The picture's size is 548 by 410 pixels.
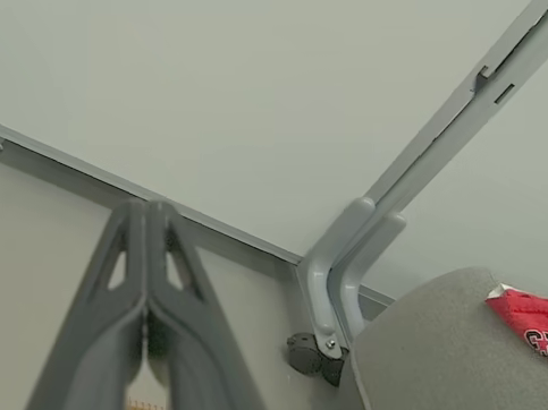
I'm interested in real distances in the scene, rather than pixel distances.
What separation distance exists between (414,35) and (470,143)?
0.209 metres

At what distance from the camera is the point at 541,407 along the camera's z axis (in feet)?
1.971

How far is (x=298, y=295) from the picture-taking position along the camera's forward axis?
1.074 metres

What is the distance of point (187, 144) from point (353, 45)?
27.6 cm

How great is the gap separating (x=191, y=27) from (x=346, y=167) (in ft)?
1.116

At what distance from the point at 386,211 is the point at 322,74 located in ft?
0.912

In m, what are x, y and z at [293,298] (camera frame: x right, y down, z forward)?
(0.032, 0.170, 1.053)

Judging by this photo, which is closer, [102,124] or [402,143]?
[102,124]

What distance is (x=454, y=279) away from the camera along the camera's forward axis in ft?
2.540

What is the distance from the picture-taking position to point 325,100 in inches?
34.01

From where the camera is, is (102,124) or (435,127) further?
(435,127)

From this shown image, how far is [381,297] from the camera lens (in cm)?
111.5

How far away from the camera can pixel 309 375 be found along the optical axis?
36.16 inches

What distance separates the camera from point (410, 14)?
81.3cm

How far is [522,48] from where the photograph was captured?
2.883 ft

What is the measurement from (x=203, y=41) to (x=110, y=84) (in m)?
0.149

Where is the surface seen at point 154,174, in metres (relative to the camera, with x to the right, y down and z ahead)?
(-0.190, -0.049, 0.888)

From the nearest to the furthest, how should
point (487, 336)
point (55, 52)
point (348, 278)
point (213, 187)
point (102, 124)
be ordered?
1. point (487, 336)
2. point (55, 52)
3. point (102, 124)
4. point (213, 187)
5. point (348, 278)

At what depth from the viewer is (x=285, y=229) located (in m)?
0.993

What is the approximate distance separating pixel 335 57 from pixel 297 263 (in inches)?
15.04

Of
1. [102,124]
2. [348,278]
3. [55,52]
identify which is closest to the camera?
[55,52]

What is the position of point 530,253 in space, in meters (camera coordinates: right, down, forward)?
(0.434, 0.083, 1.099)

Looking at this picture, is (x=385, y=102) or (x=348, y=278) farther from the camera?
(x=348, y=278)
